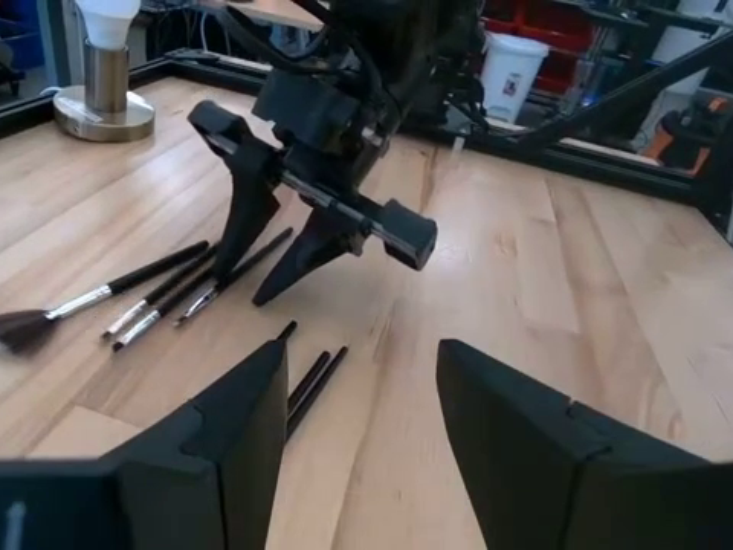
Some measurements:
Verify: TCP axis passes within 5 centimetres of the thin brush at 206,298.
Nope
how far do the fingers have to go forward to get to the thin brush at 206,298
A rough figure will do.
20 centimetres
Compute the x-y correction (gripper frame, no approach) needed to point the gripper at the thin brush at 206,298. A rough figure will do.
8 centimetres left; 6 centimetres down
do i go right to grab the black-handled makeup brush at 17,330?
Nope
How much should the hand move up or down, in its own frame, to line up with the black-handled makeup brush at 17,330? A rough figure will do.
6 centimetres down
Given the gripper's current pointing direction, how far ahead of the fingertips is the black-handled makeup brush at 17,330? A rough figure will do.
14 centimetres
